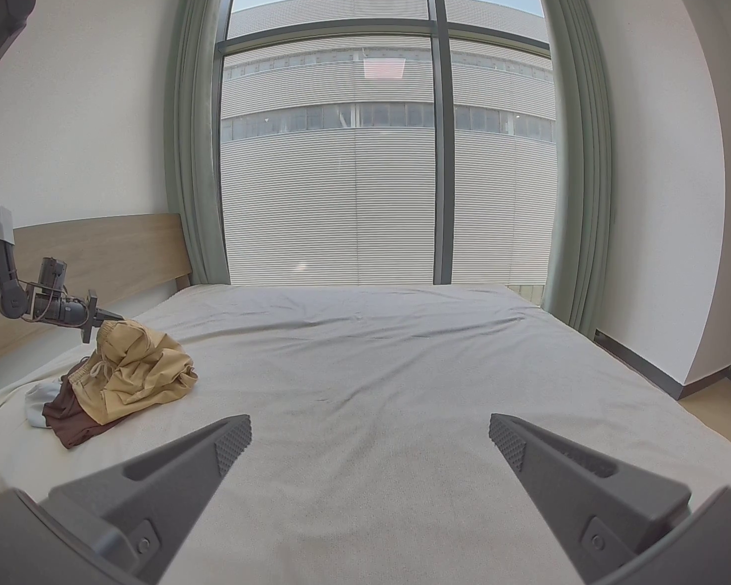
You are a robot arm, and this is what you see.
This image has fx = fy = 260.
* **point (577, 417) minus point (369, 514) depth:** 113 mm.
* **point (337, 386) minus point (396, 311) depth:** -475 mm.
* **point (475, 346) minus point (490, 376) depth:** 152 mm.
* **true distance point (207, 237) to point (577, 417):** 1831 mm.
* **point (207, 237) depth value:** 1416 mm.
